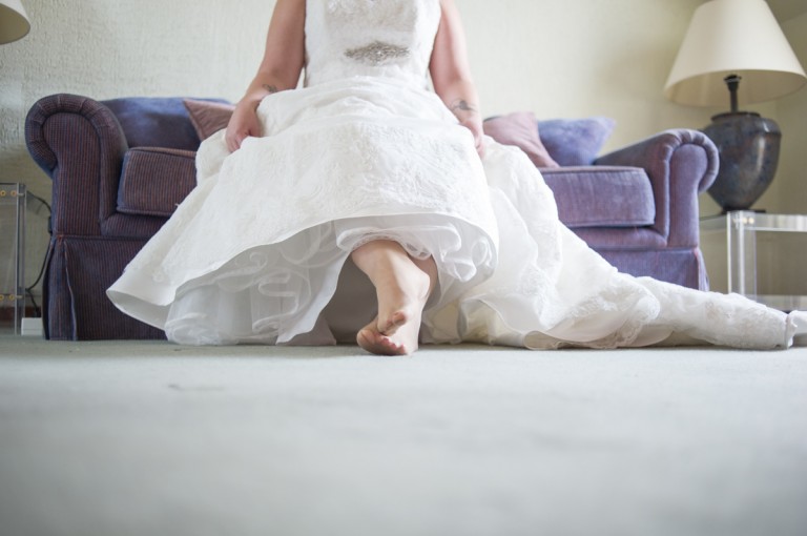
Prompt: Of the sofa seat cushion @ (602,196) and the lavender throw pillow @ (575,139), which has the smaller depth?
Response: sofa seat cushion

Prompt: will need to grip the sofa armrest @ (77,159), how wide is it
Measure in feet. Just the number.
Response: 0.7

Prompt: how far away is the sofa @ (157,172) from the sofa seat cushion @ (602,196)
Measure in feet. Just the number.
Response: 3.9

Prompt: Please give distance of the sofa armrest @ (77,159) from the lavender throw pillow @ (575,139). Measure in feet. Just the number.
Response: 5.2

